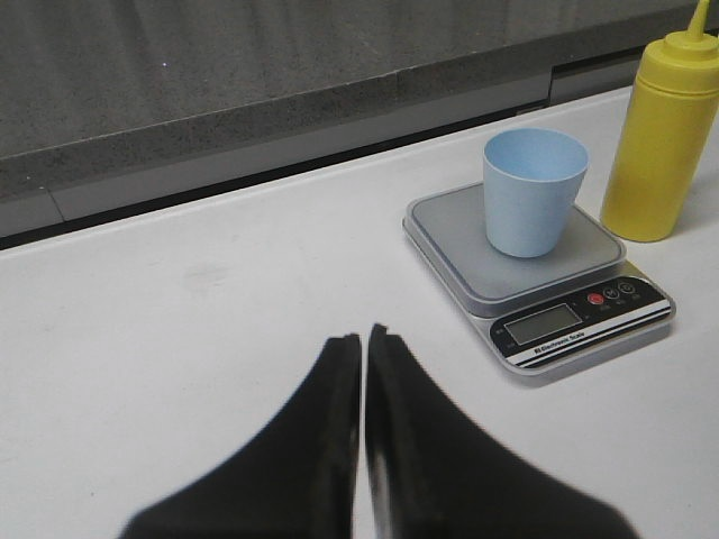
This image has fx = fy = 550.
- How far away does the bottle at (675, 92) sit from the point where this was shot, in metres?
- 0.412 m, roughly.
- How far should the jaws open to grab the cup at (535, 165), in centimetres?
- Looks like 6.5 cm.
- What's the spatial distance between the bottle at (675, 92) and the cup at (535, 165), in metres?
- Best guess: 0.110 m.
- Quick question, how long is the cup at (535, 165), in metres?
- Best guess, 0.101 m.
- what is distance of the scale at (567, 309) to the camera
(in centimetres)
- The depth is 42.3 cm.
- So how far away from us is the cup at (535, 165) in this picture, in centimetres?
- Around 44.8 cm.
